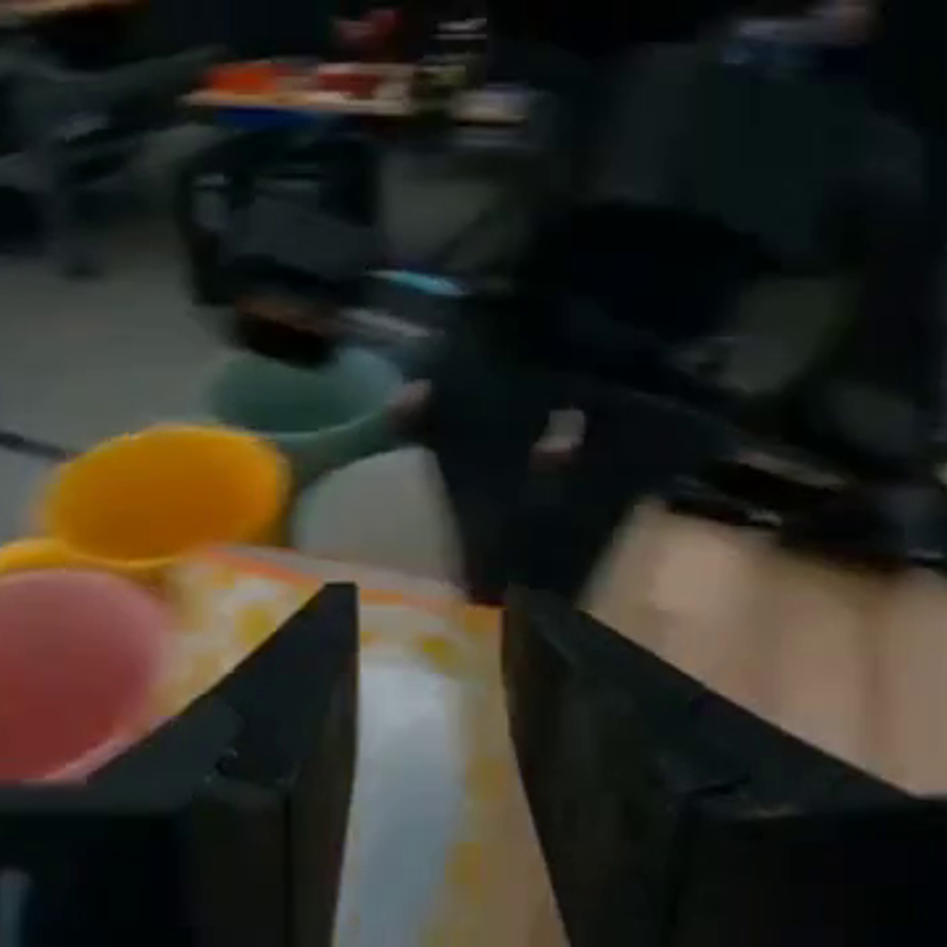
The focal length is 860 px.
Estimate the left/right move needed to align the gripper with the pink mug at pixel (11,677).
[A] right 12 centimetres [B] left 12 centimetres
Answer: B
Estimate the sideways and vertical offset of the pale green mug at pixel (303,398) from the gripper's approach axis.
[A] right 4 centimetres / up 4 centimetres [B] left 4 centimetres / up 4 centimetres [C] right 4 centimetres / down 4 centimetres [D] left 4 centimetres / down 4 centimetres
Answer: D
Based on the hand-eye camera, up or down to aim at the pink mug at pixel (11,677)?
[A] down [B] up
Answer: A
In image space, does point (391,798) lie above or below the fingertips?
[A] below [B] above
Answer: A
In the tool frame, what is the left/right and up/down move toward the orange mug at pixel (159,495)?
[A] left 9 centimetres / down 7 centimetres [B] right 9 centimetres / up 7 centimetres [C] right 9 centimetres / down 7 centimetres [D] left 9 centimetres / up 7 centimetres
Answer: A
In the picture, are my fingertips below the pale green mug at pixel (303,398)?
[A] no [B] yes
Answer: B
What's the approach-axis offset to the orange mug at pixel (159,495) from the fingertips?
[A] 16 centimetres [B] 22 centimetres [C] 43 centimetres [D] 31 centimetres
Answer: B
